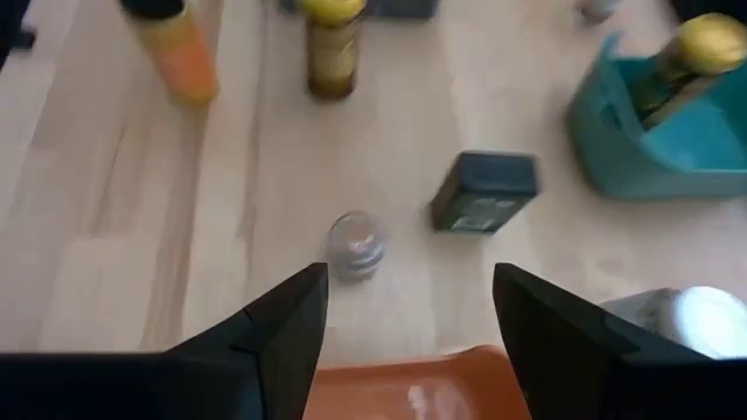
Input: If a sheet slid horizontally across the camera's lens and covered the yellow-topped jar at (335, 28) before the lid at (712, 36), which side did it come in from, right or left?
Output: Left.
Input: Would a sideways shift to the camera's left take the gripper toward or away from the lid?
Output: Away from.
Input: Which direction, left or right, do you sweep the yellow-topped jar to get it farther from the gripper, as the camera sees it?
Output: Left.
